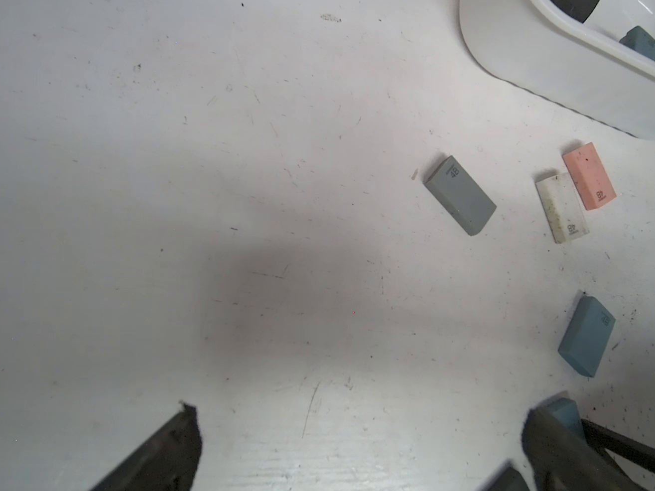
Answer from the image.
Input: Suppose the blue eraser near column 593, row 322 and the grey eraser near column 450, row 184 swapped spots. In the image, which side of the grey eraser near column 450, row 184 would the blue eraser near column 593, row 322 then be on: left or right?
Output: Left.
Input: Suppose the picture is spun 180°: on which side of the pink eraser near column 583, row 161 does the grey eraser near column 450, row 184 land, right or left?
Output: Right.
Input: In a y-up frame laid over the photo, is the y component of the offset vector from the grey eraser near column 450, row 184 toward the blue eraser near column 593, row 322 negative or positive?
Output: Negative.
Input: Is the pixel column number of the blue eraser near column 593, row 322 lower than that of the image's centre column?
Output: No.
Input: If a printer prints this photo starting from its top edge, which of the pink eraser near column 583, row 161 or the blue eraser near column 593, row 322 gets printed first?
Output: The pink eraser.
